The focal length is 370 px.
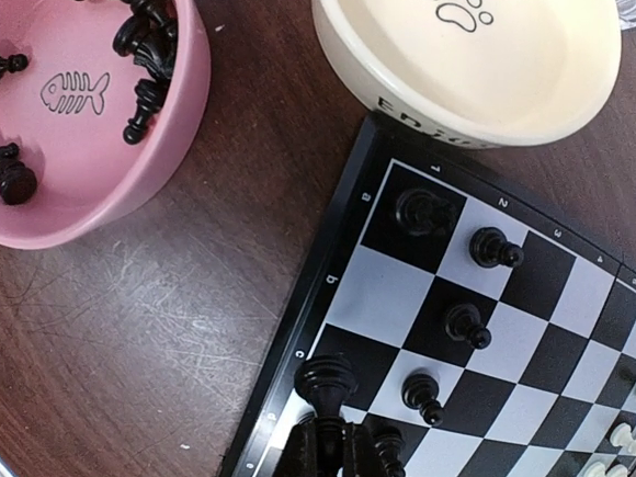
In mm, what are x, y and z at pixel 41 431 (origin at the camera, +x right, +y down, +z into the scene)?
(-165, 113, 157)

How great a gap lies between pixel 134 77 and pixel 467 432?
8.26 inches

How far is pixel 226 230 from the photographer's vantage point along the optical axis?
0.146 m

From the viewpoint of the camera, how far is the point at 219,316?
0.151m

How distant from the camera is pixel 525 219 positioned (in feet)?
0.439

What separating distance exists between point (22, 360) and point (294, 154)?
0.593 feet

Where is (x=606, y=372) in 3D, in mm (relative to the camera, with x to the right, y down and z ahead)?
(154, 71, 148)

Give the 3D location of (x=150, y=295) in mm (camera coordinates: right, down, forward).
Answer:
(-72, 24, 148)

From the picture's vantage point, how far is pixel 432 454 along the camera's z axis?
148 millimetres

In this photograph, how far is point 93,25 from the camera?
0.120m

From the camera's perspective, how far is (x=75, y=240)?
143 millimetres

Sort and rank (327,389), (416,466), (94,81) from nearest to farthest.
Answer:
(327,389) → (94,81) → (416,466)

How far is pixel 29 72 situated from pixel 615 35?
25.0 cm

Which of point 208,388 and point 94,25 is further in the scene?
point 208,388

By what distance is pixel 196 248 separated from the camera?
0.479ft

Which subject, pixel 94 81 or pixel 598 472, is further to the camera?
pixel 598 472

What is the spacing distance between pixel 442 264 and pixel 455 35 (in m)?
0.092

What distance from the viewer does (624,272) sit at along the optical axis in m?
0.140

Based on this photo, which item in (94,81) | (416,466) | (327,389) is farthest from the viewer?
(416,466)

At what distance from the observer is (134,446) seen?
0.525 feet

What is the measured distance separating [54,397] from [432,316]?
0.196 m

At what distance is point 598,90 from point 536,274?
80 millimetres

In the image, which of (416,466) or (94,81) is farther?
(416,466)
